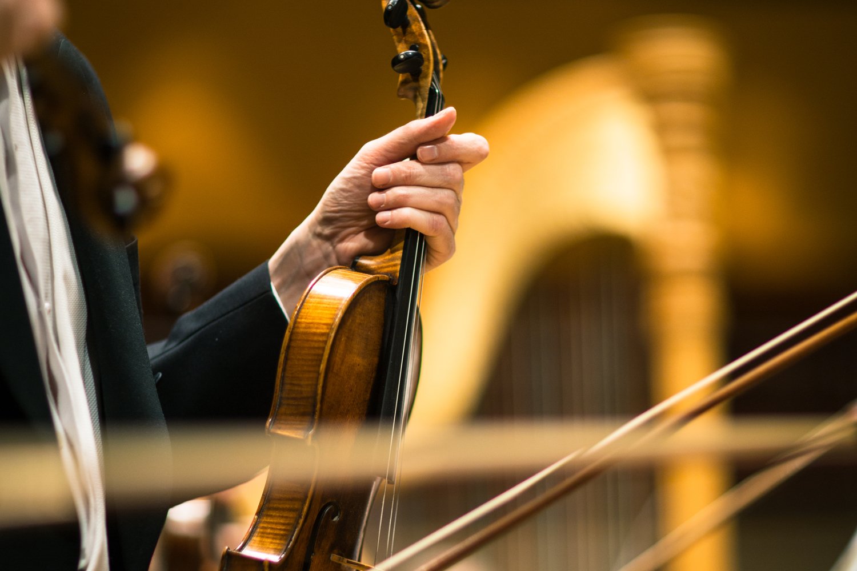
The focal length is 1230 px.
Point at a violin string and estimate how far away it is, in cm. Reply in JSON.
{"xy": [404, 377], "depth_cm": 80.8}
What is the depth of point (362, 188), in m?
0.858
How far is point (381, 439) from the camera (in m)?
0.780
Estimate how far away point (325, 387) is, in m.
0.766
